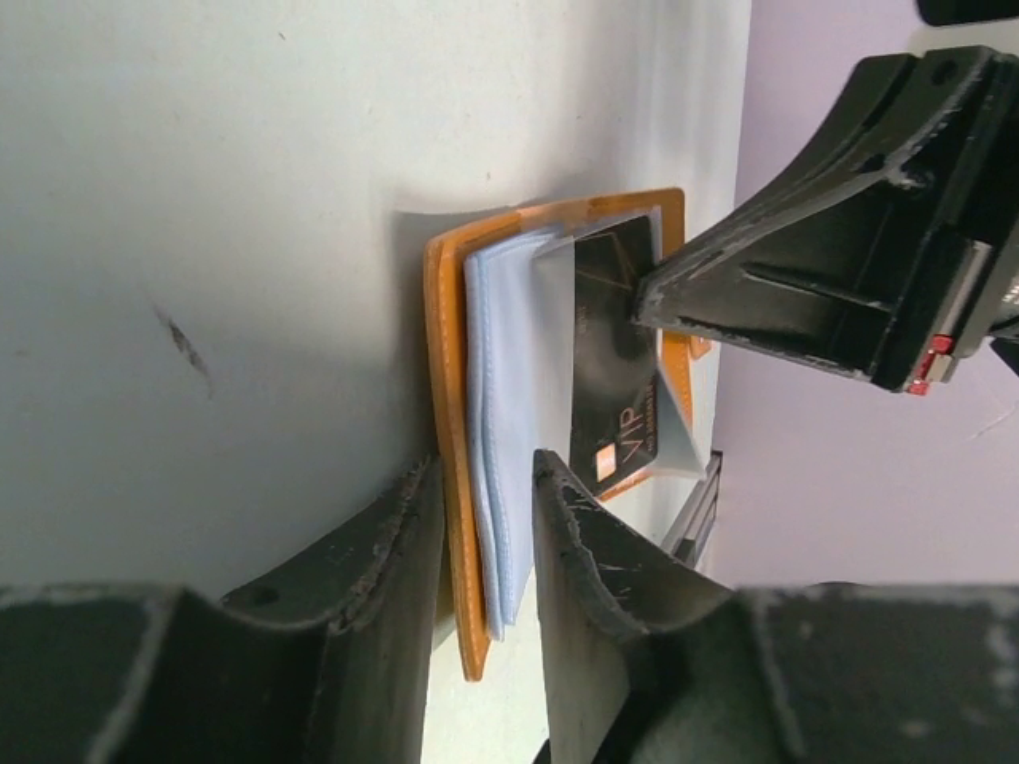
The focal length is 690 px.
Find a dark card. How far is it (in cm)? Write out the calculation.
Position in the image: (615, 346)
Edges: (613, 226), (613, 486)
Size in the image = 486 - 226 = 260 px
Real size: about 8.3 cm
Depth = focal length * real size / size in the image = 690 * 8.3 / 260 = 22.0 cm
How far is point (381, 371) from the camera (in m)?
0.133
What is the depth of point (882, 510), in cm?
67.1
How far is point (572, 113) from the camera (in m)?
0.215
